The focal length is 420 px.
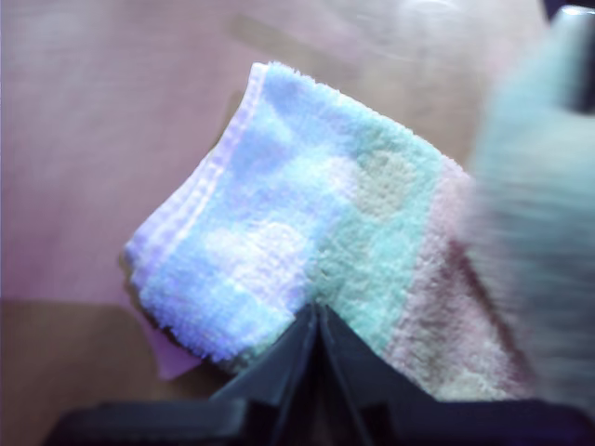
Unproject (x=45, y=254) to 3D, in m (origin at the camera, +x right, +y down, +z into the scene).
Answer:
(-0.070, 0.007, 0.114)

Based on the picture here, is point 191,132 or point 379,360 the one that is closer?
point 379,360

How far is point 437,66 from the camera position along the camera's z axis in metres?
0.205

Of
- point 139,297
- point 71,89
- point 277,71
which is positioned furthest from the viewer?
point 277,71

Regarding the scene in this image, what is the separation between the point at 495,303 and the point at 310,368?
0.084m

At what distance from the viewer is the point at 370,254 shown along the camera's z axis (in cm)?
14.2

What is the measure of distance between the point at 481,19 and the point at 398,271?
175mm

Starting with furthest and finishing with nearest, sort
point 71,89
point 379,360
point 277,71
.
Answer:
point 277,71 > point 71,89 > point 379,360

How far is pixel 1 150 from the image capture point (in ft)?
0.406

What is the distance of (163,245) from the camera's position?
123 millimetres

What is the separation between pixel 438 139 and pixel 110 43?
135 mm

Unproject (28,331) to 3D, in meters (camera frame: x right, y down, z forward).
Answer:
(-0.068, 0.025, 0.104)

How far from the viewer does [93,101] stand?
141 mm

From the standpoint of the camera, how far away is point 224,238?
5.19 inches

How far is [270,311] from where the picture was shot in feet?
0.401

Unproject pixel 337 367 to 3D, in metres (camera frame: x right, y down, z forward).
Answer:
(0.008, 0.031, 0.093)

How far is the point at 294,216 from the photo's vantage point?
0.141 meters

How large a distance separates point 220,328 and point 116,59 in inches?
4.13

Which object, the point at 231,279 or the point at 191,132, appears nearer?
the point at 231,279

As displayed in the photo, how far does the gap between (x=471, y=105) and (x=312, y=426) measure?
161 mm

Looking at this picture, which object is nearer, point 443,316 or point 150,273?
point 150,273

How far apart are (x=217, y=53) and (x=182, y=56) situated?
1.4 centimetres

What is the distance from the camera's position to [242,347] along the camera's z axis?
0.115 m
